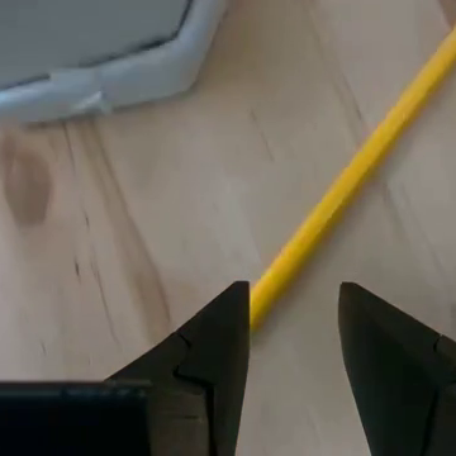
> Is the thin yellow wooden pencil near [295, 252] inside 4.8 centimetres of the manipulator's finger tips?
Yes.
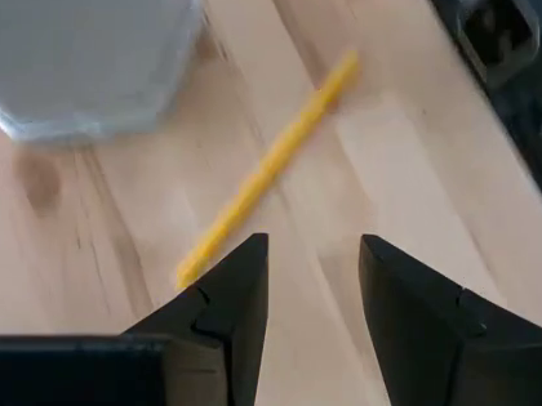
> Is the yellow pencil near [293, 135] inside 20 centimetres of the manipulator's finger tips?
Yes.
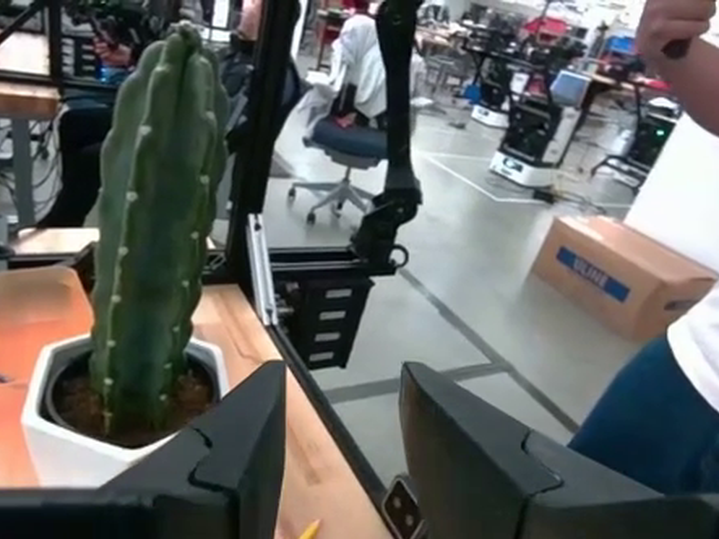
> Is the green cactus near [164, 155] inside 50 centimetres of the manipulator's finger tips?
Yes.
